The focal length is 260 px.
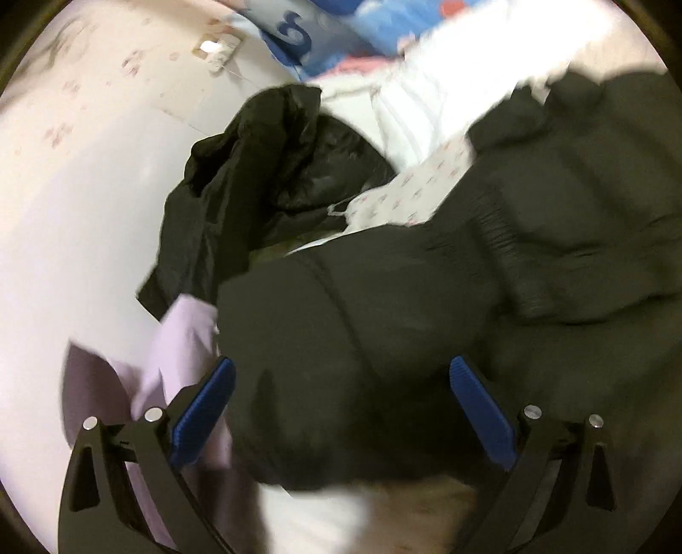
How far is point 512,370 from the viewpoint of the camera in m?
0.12

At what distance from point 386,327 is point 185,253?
14.92 inches

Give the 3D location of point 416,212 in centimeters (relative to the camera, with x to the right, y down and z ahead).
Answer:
(9.4, -9.2, 31.0)

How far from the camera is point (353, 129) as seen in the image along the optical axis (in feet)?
1.35

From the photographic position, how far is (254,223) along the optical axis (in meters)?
0.40

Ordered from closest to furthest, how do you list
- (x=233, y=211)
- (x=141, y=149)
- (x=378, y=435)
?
1. (x=378, y=435)
2. (x=233, y=211)
3. (x=141, y=149)

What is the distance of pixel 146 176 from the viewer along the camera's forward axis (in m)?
0.55

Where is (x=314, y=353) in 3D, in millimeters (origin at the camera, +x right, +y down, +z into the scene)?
(-14, 35, 131)

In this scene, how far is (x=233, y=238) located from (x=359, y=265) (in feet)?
0.92

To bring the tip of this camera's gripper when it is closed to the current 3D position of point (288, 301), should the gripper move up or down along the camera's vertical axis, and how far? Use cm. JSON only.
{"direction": "up", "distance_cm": 2.5}

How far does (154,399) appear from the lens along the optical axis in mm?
164

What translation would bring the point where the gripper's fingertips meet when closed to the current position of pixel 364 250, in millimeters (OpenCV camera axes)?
(16, -58, 41)

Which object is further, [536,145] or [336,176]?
[336,176]

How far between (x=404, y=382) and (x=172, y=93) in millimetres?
1166

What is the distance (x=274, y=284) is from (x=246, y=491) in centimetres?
19.5

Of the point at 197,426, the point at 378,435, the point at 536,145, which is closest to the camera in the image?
the point at 197,426

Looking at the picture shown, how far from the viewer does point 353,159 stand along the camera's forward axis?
398mm

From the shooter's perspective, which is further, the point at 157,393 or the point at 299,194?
the point at 299,194

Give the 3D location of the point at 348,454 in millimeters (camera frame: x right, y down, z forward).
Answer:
(3, 78, 103)

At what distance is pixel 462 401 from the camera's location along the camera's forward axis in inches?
3.69

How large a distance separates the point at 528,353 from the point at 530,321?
0.02 m

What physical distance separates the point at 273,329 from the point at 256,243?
0.29m

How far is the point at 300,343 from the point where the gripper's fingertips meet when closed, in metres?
0.02

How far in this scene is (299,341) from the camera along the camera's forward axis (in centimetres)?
13.8

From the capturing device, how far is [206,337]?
21.7cm

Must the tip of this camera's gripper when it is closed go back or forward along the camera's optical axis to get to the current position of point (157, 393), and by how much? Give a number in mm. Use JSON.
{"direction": "forward", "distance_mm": 36}

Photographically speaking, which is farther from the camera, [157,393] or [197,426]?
[157,393]
